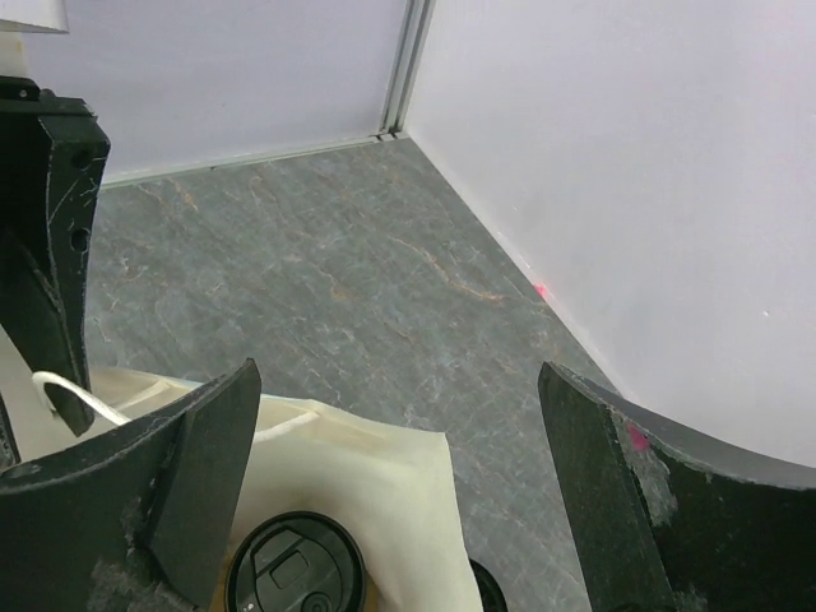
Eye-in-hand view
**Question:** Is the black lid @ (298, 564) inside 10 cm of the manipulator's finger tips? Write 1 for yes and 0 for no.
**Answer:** 0

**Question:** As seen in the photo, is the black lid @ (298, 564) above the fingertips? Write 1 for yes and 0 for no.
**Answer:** 0

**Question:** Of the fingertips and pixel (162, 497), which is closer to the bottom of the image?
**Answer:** pixel (162, 497)

